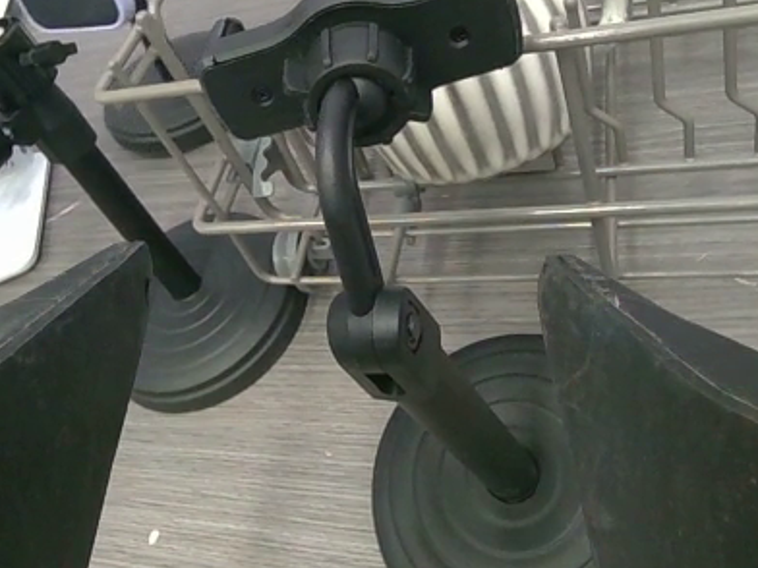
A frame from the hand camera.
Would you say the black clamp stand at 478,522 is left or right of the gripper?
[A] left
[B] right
B
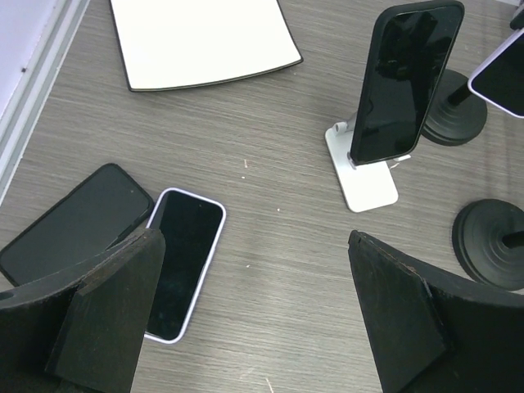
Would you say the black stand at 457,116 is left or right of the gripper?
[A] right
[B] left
A
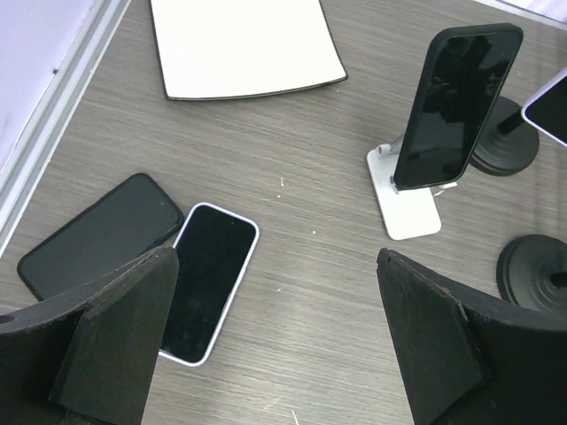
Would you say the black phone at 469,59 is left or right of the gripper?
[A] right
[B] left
A
